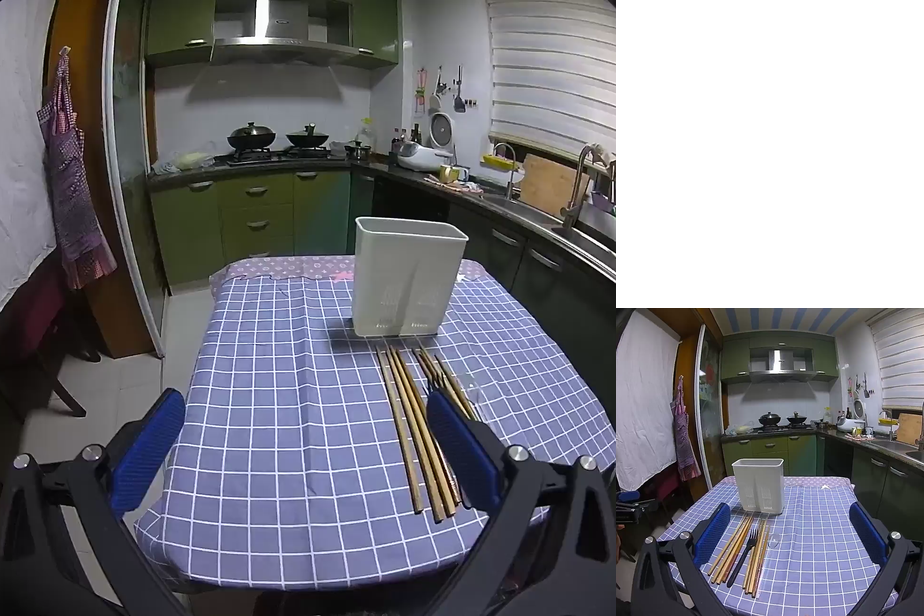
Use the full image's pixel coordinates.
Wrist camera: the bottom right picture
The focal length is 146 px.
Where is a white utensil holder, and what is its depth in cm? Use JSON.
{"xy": [761, 485], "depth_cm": 39.9}
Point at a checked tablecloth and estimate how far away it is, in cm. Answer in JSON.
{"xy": [825, 521], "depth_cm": 38.1}
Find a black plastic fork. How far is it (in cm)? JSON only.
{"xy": [744, 554], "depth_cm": 27.4}
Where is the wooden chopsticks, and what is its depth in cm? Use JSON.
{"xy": [732, 547], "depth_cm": 29.3}
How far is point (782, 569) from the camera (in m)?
0.242
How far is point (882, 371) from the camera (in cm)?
115.2
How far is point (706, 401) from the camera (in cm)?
133.1
